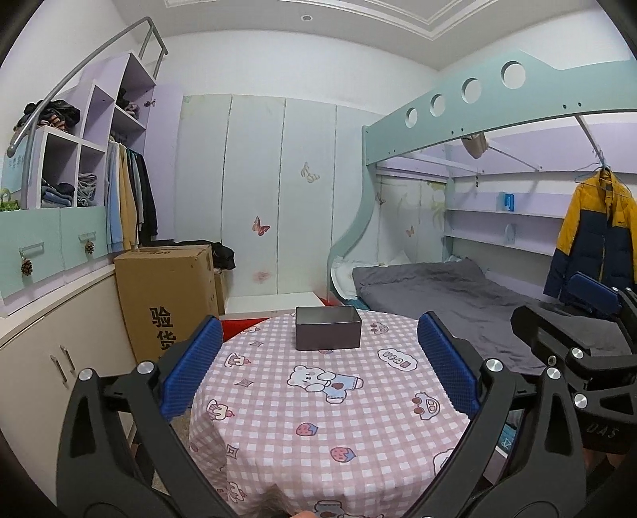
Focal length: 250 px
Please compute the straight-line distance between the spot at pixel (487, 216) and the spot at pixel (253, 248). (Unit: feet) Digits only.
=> 6
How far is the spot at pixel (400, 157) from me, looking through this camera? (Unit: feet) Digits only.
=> 6
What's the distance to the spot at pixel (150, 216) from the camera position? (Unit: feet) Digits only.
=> 4
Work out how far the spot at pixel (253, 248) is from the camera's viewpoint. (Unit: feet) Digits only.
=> 5
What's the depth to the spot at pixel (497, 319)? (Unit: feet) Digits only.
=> 3
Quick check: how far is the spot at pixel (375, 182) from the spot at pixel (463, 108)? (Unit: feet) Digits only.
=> 3
